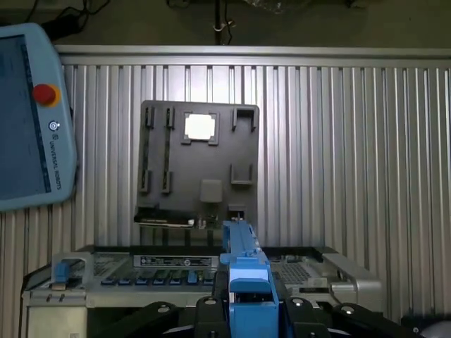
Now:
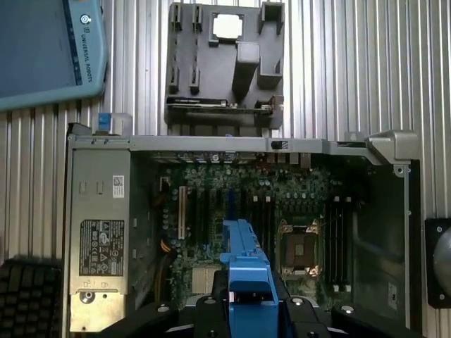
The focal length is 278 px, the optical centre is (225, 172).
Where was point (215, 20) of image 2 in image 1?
[187, 120]
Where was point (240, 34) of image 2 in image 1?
[213, 134]
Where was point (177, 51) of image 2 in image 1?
[148, 152]
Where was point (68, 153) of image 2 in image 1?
[23, 309]
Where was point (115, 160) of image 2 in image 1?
[72, 317]
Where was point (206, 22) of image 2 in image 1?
[178, 121]
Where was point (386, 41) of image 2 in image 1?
[364, 136]
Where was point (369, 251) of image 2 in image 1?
out of view
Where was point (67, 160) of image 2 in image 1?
[21, 317]
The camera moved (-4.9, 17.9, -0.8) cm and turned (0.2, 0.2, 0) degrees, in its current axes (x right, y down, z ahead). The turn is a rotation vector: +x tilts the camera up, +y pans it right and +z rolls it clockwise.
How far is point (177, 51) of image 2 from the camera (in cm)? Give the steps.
Match in image 1: (148, 152)
Lens distortion: small
With the camera's turn undone = (148, 152) rotated by (-0.2, -0.2, 0) degrees = (147, 153)
Disparity in y = 153 - 51 = 102 px
Pixels from centre = 153 - 172 = -19 px
Depth = (focal length * move down - pixels from centre * move ahead) / disparity = (278 * 17.9 - (-19) * (-0.8)) / 102 = (4976.2 - 15.2) / 102 = 4961 / 102 = 48.6 cm
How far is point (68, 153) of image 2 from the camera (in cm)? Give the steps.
Match in image 1: (23, 309)
Lens distortion: small
With the camera's turn undone = (23, 309) rotated by (-0.2, -0.2, 0) degrees = (21, 311)
Disparity in y = 311 - 153 = 158 px
Pixels from centre = 311 - 172 = 139 px
Depth = (focal length * move down - pixels from centre * move ahead) / disparity = (278 * 17.9 - 139 * (-0.8)) / 158 = (4976.2 - (-111.2)) / 158 = 5087.4 / 158 = 32.2 cm
